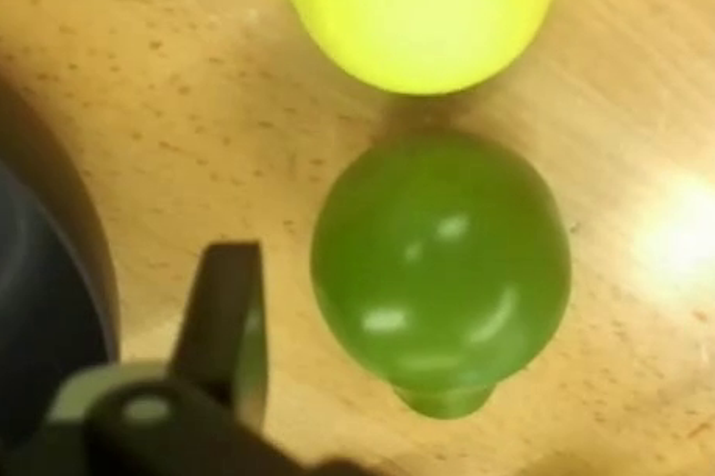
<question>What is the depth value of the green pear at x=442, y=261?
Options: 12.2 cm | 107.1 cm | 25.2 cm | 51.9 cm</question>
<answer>25.2 cm</answer>
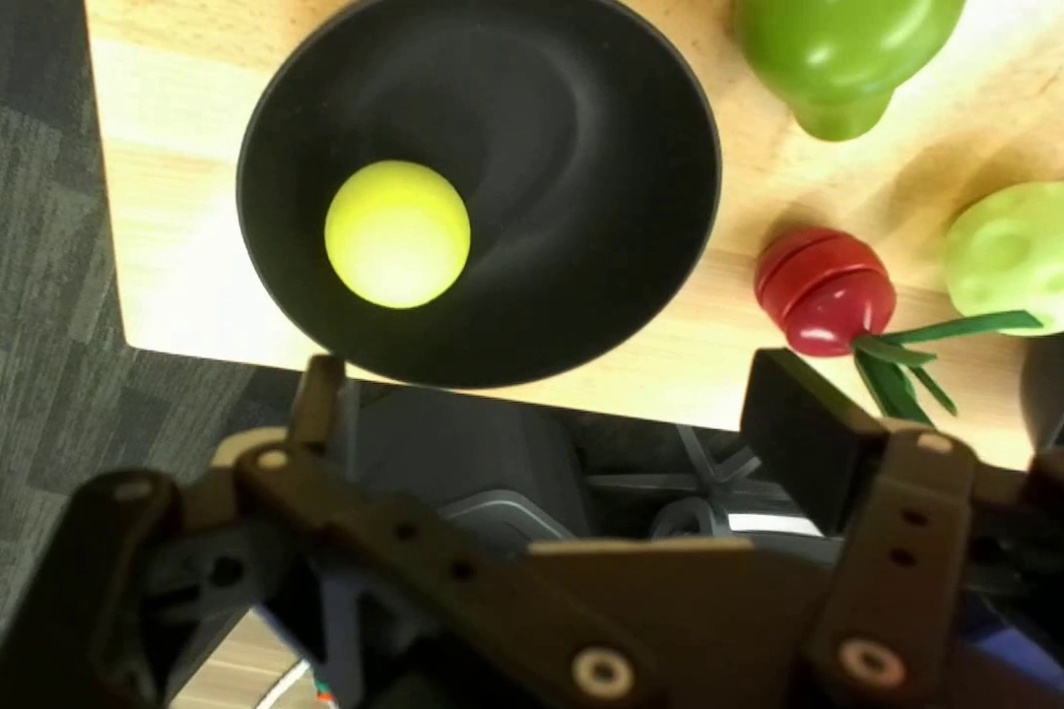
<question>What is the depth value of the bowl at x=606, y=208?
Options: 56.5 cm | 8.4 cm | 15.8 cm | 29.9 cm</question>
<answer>29.9 cm</answer>
